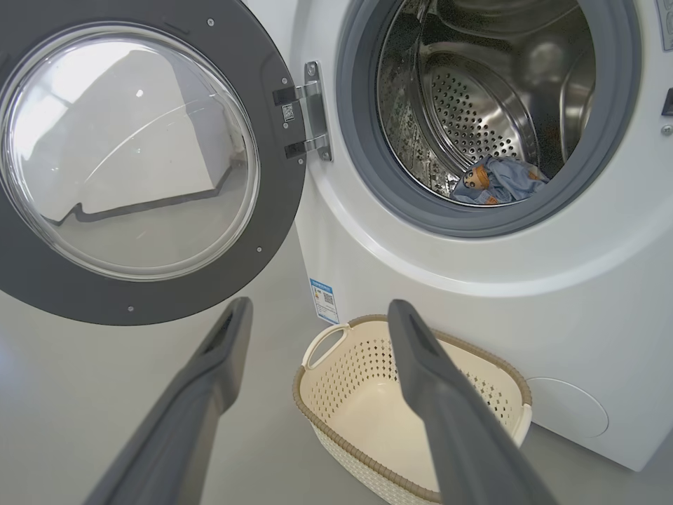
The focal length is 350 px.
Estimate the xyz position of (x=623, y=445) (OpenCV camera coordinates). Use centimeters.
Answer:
(33.8, 22.8, 41.6)

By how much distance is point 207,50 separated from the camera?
377 millimetres

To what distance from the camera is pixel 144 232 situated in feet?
1.339

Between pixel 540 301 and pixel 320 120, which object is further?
pixel 320 120

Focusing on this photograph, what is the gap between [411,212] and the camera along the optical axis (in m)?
0.486

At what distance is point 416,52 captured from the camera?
62.1cm

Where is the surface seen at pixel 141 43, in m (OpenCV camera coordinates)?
(-0.204, -0.219, 0.340)

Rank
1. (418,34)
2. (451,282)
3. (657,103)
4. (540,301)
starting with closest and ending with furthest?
(657,103) → (540,301) → (451,282) → (418,34)

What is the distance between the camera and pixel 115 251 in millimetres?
398

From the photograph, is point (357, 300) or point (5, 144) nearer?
point (5, 144)

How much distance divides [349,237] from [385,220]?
0.072 meters

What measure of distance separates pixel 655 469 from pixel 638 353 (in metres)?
0.215

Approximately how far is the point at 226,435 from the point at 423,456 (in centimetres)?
31.2

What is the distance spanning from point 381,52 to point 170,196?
329 millimetres

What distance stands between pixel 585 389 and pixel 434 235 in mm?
249

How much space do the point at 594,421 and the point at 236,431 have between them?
0.508 meters

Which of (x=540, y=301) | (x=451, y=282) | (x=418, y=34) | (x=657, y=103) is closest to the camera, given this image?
(x=657, y=103)

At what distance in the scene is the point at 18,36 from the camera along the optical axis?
0.943 ft

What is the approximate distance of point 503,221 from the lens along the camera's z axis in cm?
40.6

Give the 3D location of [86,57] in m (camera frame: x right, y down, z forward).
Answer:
(-0.250, -0.196, 0.317)

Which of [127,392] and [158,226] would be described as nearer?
[158,226]

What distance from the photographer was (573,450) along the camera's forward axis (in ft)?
1.557

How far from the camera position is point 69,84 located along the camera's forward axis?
0.317m
